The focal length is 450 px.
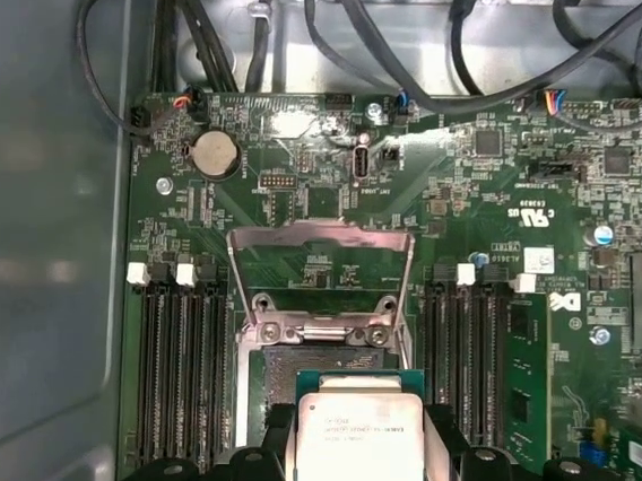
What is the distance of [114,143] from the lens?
0.197m

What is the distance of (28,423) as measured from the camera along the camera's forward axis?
0.145m

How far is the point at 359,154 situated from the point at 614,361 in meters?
0.143

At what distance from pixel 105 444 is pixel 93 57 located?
0.161 m

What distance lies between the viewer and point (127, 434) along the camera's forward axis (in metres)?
0.196

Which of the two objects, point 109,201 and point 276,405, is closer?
point 276,405

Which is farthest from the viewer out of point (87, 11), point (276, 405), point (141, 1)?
point (141, 1)

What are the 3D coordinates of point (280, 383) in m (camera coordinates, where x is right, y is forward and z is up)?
(-0.017, 0.192, -0.061)

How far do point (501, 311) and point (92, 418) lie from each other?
0.571 feet

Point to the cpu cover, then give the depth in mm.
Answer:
(320, 236), 199 mm

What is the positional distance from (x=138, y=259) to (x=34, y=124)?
0.074m

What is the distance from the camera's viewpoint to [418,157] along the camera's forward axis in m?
0.202

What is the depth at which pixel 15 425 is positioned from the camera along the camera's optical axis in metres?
0.139

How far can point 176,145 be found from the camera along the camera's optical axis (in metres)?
0.207

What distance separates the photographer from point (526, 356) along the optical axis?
172 millimetres

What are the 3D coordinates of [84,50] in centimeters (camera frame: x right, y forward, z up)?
(-8.8, 16.9, 7.1)

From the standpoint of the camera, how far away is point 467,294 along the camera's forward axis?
0.621ft
